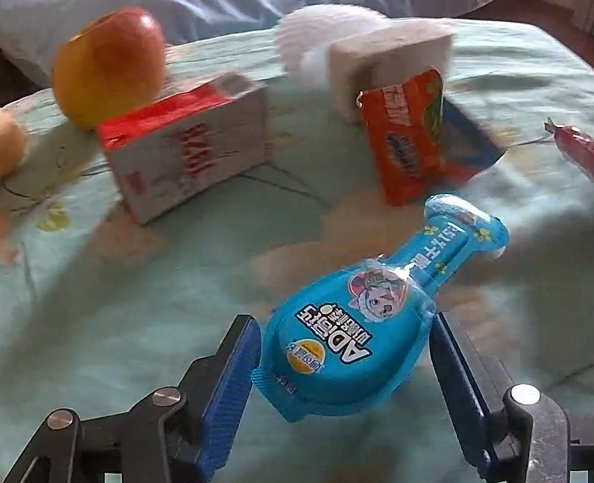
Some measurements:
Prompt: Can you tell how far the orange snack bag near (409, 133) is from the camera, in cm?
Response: The orange snack bag near (409, 133) sits about 16.9 cm away.

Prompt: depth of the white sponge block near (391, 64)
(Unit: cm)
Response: Around 19.6 cm.

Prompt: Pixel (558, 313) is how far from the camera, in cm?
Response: 13.1 cm or so.

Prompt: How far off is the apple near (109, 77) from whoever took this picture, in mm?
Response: It's about 214 mm away.

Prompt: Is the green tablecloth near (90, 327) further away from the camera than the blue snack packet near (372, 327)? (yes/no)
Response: yes

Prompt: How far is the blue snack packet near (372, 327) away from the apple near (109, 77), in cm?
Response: The distance is about 22.2 cm.

